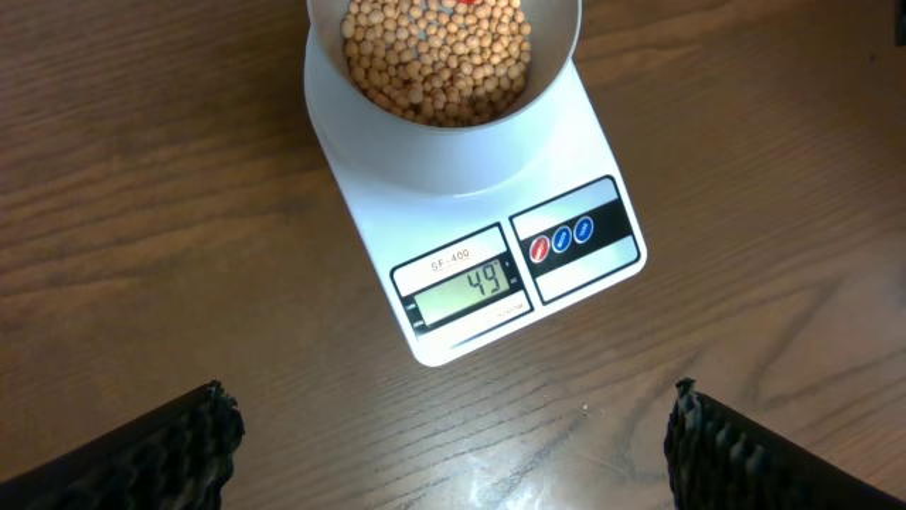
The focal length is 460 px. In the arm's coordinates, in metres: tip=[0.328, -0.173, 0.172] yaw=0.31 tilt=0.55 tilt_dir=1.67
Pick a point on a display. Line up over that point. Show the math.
Display: pixel (474, 288)
Going straight down, the gripper lands at: (415, 340)
Error right in the image ≈ 0.033 m
Error up in the image ≈ 0.029 m
Image right, in the arm's axes = (cos(yaw), sin(yaw)) = (cos(0.31), sin(0.31)) = (0.952, 0.305)
Image up, in the arm's axes = (-sin(yaw), cos(yaw)) = (-0.305, 0.952)
Move = error right × image right + error up × image up = 0.033 × (0.952, 0.305) + 0.029 × (-0.305, 0.952) = (0.023, 0.038) m
New position = tip + move = (0.328, -0.173) + (0.023, 0.038) = (0.351, -0.135) m
Distance to move = √(0.023² + 0.038²) = 0.044 m
Already lined up (within 0.02 m)? 0.044 ≥ 0.02, so no
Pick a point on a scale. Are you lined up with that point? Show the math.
Scale: pixel (452, 261)
Going straight down, the gripper lands at: (415, 340)
Error right in the image ≈ 0.019 m
Error up in the image ≈ 0.044 m
Image right, in the arm's axes = (cos(yaw), sin(yaw)) = (cos(0.31), sin(0.31)) = (0.952, 0.305)
Image up, in the arm's axes = (-sin(yaw), cos(yaw)) = (-0.305, 0.952)
Move = error right × image right + error up × image up = 0.019 × (0.952, 0.305) + 0.044 × (-0.305, 0.952) = (0.005, 0.048) m
New position = tip + move = (0.328, -0.173) + (0.005, 0.048) = (0.333, -0.125) m
Distance to move = √(0.005² + 0.048²) = 0.048 m
Lined up (within 0.02 m)? 0.048 ≥ 0.02, so no
